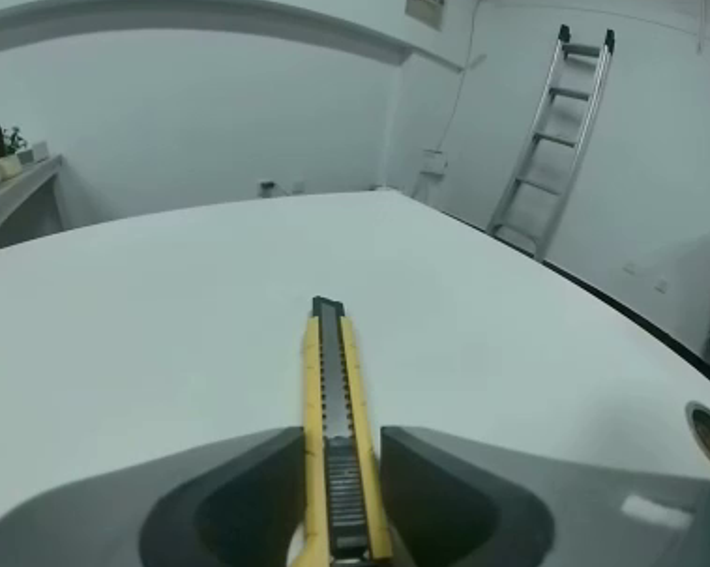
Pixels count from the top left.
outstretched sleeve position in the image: outstretched sleeve not visible
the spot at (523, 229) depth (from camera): 2055mm
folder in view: NO
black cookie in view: NO
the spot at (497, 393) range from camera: 150mm
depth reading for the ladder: 1773mm
